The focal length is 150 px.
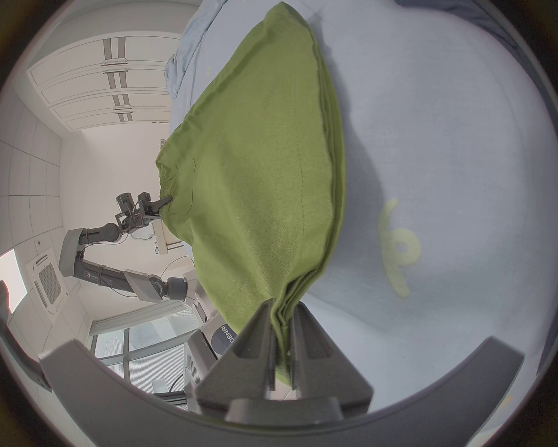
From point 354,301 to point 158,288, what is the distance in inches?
20.89

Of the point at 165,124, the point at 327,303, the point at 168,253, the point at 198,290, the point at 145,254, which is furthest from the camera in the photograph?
the point at 168,253

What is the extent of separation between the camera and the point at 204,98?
0.159 meters

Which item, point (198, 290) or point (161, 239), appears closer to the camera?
point (198, 290)

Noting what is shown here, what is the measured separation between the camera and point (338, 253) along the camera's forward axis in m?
0.094

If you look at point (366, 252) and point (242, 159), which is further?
point (242, 159)

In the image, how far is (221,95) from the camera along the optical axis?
14.8 centimetres

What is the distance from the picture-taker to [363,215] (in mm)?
79

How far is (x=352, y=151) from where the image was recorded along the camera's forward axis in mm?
76

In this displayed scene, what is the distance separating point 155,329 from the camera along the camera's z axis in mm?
1790

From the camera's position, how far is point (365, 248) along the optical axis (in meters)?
0.080

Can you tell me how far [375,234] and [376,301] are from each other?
0.043m

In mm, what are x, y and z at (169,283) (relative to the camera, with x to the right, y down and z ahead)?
(-364, 202, 418)

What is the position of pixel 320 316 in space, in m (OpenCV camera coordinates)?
(0.037, 0.079, 0.113)

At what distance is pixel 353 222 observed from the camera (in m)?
0.083

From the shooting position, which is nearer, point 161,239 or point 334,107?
point 334,107

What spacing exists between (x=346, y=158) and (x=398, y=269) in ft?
0.226

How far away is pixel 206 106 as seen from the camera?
0.170 m

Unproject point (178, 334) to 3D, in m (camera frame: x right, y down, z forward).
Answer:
(-1.891, 2.105, 2.132)

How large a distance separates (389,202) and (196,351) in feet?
1.184

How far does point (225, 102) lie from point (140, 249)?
11.259 feet

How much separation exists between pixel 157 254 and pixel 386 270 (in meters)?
3.621

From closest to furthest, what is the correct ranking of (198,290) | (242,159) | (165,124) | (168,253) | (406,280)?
(406,280)
(242,159)
(198,290)
(165,124)
(168,253)
